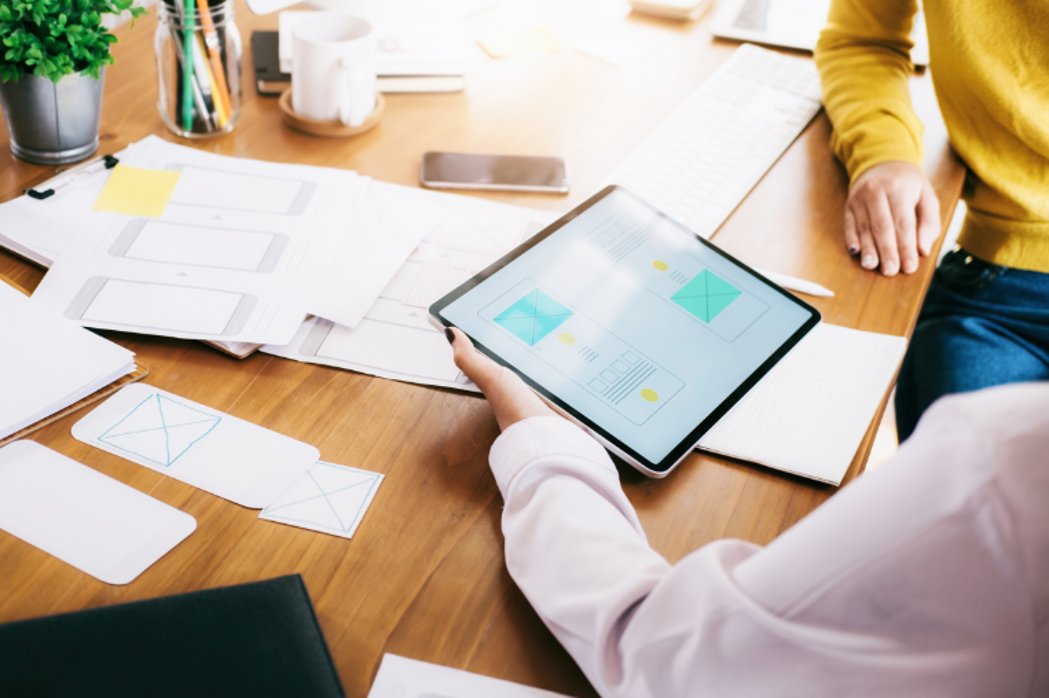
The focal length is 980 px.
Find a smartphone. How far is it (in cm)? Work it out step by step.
Location: (494, 172)
Edges: (422, 169), (567, 176)
Span in pixels = sqrt((567 - 422)^2 + (176 - 169)^2) = 145 px
Physical span ≈ 14.7 cm
Distance from the camera = focal length * physical span / span in pixels = 980 * 14.7 / 145 = 99.4 cm
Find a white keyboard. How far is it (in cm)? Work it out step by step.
Location: (725, 138)
Edges: (653, 204), (810, 61)
Span in pixels = sqrt((810 - 653)^2 + (204 - 61)^2) = 212 px
Physical span ≈ 23.3 cm
Distance from the camera = focal length * physical span / span in pixels = 980 * 23.3 / 212 = 107.7 cm
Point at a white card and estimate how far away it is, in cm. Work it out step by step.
Location: (197, 444)
Edges: (90, 414), (301, 474)
Span in pixels = sqrt((301 - 90)^2 + (474 - 414)^2) = 219 px
Physical span ≈ 16.4 cm
Distance from the camera = focal length * physical span / span in pixels = 980 * 16.4 / 219 = 73.4 cm
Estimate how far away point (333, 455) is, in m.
0.74
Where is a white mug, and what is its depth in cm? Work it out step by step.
Location: (334, 69)
Edges: (332, 13), (336, 118)
Span in pixels = sqrt((336 - 332)^2 + (118 - 13)^2) = 105 px
Physical span ≈ 10.8 cm
Distance from the camera = focal length * physical span / span in pixels = 980 * 10.8 / 105 = 100.8 cm
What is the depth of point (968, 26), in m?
1.04
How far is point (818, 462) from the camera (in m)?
0.75
